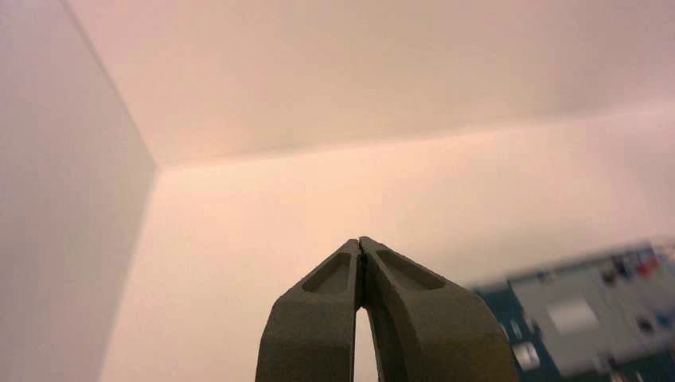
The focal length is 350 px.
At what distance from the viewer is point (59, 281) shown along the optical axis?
0.403m

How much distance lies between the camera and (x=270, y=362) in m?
0.069

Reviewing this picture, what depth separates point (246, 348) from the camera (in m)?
0.449

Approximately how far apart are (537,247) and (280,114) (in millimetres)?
477

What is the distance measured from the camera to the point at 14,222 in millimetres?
358

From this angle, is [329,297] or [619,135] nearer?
[329,297]

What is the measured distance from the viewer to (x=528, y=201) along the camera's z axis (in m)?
0.570

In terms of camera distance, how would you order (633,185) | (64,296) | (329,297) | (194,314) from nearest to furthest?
(329,297)
(64,296)
(194,314)
(633,185)

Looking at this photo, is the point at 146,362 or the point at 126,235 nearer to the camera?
the point at 146,362

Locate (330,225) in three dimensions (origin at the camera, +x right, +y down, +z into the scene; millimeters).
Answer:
(-9, 54, 560)

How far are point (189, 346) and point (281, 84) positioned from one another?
1.385 ft

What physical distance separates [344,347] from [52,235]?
474 mm

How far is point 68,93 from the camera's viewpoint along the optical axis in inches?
17.77

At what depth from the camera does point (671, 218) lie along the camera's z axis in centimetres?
53.6

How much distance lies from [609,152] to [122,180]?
0.851 m

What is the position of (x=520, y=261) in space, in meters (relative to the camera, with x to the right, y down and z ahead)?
(0.270, 0.102, 0.504)

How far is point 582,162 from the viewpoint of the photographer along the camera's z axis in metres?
0.615

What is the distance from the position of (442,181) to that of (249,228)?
0.338m

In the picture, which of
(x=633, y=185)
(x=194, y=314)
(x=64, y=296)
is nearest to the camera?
(x=64, y=296)

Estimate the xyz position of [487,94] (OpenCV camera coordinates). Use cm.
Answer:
(29.0, -18.9, 66.0)

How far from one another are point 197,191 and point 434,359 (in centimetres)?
61.3

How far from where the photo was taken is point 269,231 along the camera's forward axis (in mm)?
560

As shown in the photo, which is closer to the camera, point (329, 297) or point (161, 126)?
point (329, 297)
